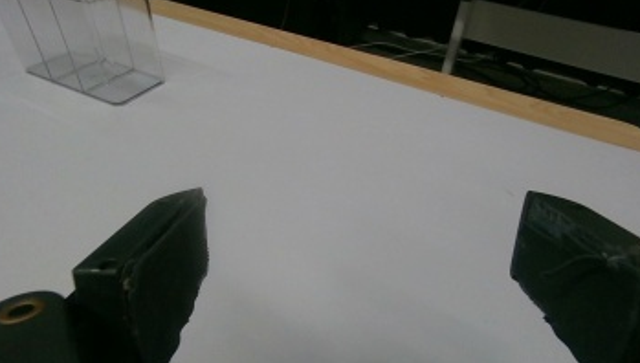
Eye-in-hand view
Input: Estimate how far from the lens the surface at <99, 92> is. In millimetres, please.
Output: About 347 millimetres.
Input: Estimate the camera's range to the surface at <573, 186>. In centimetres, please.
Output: About 29.4 centimetres.
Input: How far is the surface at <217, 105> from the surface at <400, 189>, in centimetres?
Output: About 18.1 centimetres.
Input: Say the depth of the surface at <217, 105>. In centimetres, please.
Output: About 35.5 centimetres.
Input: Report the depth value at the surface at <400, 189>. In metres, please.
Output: About 0.281 metres.
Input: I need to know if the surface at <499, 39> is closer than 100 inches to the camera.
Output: Yes.
